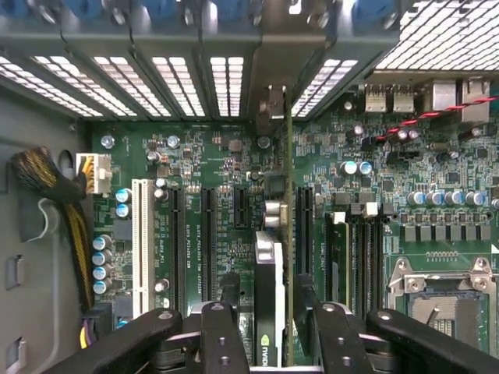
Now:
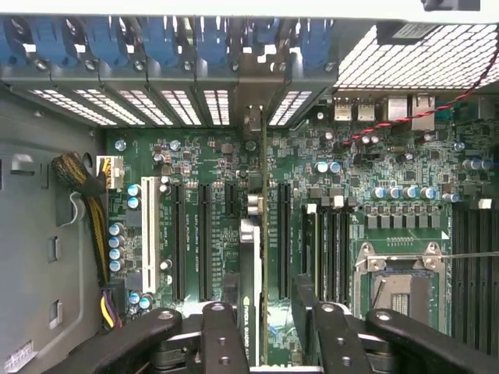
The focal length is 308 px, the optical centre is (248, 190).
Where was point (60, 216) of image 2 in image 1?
[26, 228]
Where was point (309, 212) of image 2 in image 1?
[336, 222]
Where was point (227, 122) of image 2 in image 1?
[236, 113]
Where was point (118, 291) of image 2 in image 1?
[104, 319]
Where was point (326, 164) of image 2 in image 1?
[354, 163]
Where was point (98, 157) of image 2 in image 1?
[78, 155]
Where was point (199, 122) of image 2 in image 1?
[202, 113]
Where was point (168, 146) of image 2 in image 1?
[165, 142]
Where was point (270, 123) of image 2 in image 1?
[292, 112]
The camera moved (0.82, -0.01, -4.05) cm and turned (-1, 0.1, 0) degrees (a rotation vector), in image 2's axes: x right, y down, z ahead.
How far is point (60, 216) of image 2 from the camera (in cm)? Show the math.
In image 1: (26, 228)
Lens distortion: small
Without the rotation = (26, 228) rotated by (1, -0.1, 0) degrees = (26, 223)
Disparity in x = 26 - 60 = -34 px
Pixels from centre = 26 - 248 = -222 px
Depth = (focal length × move right - pixels from centre × move ahead) / disparity = (308 × 0.82 - (-222) × (-4.05)) / (-34) = (252.56 - 899.1) / (-34) = -646.54 / (-34) = 19.0 cm
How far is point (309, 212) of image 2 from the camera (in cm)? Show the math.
In image 1: (336, 222)
Lens distortion: small
Without the rotation = (336, 222) rotated by (1, -0.1, 0) degrees = (335, 217)
Disparity in x = 335 - 309 = 26 px
Pixels from centre = 335 - 248 = 87 px
Depth = (focal length × move right - pixels from centre × move ahead) / disparity = (308 × 0.82 - 87 × (-4.05)) / 26 = (252.56 - (-352.35)) / 26 = 604.91 / 26 = 23.3 cm
